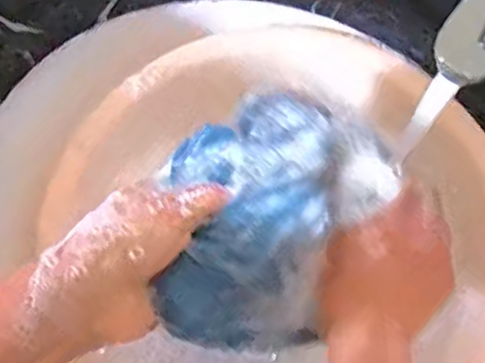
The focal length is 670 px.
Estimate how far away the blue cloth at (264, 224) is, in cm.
37.6
